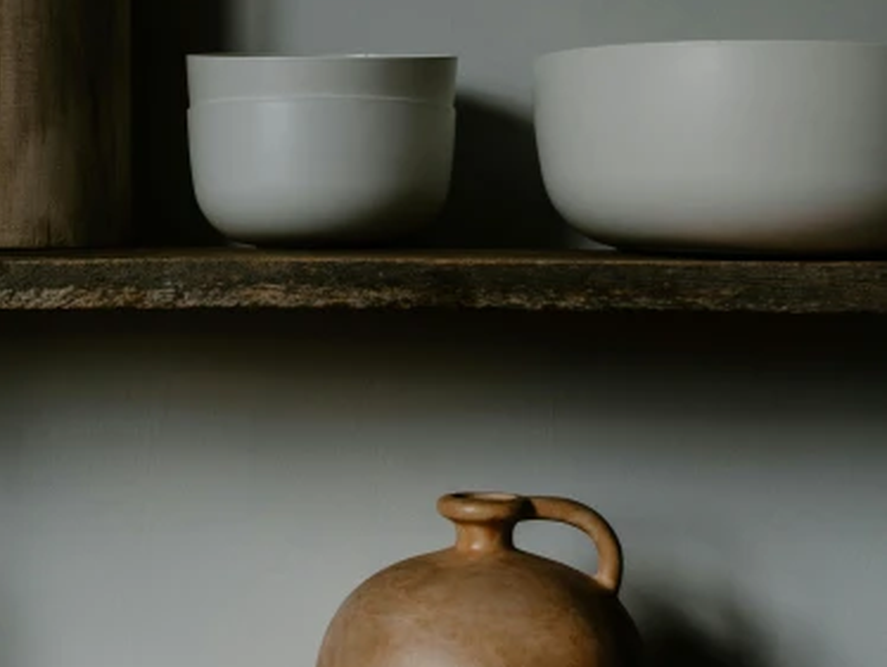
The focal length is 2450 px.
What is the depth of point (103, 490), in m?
1.257
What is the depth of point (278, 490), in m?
1.256
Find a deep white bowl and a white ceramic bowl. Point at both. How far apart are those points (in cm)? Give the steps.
Deep white bowl: pixel (321, 77), depth ~ 111.4 cm
White ceramic bowl: pixel (321, 167), depth ~ 111.5 cm
Difference in the image plane ~ 4.1 cm
Depth difference = 111.5 - 111.4 = 0.1 cm
Distance = sqrt(difference in the image plane**2 + depth difference**2) = sqrt(4.1**2 + 0.1**2) = 4.1 cm
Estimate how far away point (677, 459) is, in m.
1.251
